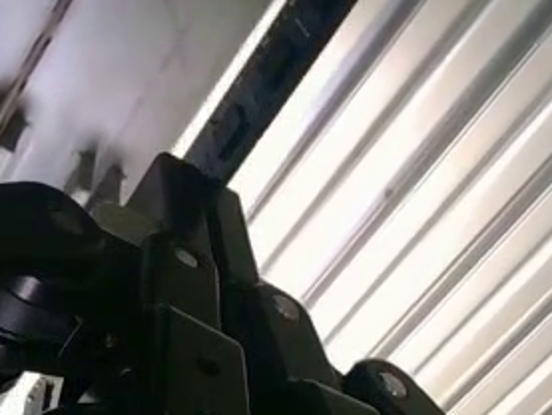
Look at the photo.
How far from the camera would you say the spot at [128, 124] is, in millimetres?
245 millimetres

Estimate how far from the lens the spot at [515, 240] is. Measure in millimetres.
294 millimetres

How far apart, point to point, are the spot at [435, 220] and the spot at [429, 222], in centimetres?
0.2 centimetres

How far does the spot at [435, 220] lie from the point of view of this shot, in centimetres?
28.6 centimetres

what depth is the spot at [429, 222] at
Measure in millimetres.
286 millimetres

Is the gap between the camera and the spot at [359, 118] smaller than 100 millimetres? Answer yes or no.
No

